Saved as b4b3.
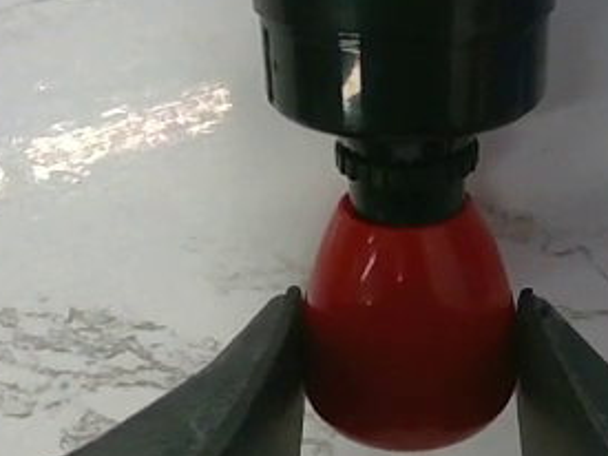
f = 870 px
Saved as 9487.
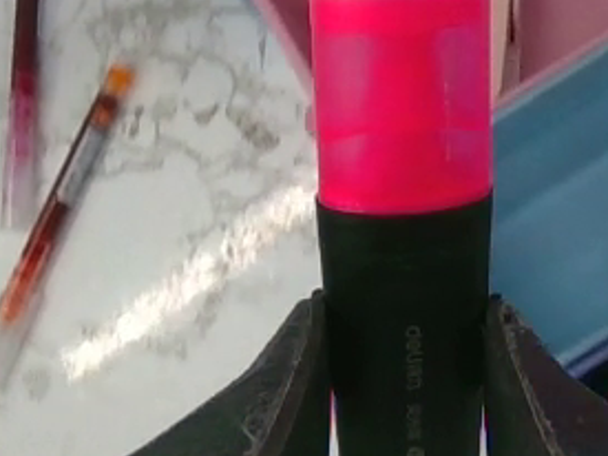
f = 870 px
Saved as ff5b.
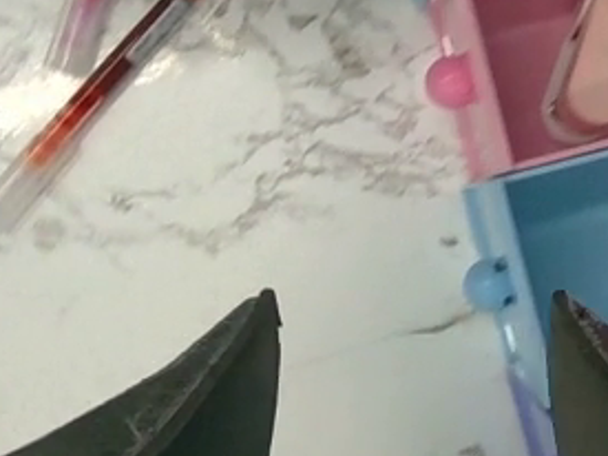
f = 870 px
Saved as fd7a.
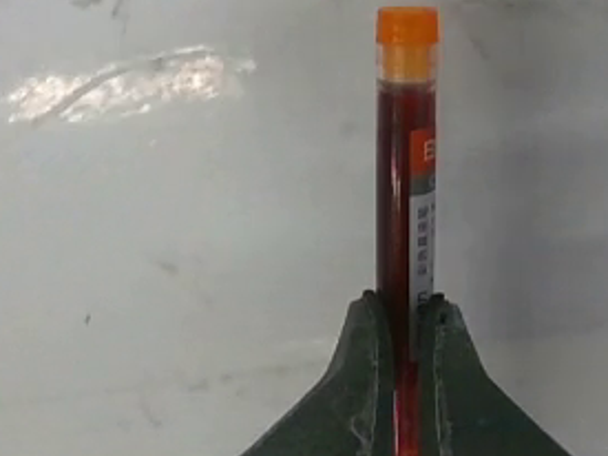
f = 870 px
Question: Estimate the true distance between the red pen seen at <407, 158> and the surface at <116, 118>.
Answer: 2.2 inches

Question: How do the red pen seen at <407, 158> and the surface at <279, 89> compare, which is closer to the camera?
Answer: The red pen seen at <407, 158>

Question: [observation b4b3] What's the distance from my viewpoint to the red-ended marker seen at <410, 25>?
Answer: 4.0 inches

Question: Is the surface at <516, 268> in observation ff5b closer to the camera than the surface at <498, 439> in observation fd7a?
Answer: No

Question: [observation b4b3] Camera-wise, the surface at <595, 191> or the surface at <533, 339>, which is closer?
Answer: The surface at <533, 339>

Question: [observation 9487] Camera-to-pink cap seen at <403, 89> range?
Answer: 4.7 inches

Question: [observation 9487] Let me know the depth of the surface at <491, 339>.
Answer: 4.8 inches

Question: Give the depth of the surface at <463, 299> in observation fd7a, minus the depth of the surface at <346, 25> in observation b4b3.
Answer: 2.6 inches

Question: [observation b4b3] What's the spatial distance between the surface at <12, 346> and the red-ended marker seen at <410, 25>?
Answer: 4.1 inches

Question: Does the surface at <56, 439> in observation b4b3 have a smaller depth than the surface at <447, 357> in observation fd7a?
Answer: No

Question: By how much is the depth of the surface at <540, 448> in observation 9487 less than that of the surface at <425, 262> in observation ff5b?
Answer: 10.1 inches

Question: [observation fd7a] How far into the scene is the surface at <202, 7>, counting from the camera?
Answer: 5.9 inches

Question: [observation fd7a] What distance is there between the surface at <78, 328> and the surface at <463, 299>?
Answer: 3.0 inches

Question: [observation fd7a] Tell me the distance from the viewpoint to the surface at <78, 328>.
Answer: 7.0 inches

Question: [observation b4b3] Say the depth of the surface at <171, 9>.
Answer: 5.6 inches

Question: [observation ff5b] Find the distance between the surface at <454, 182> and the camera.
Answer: 13.4 inches

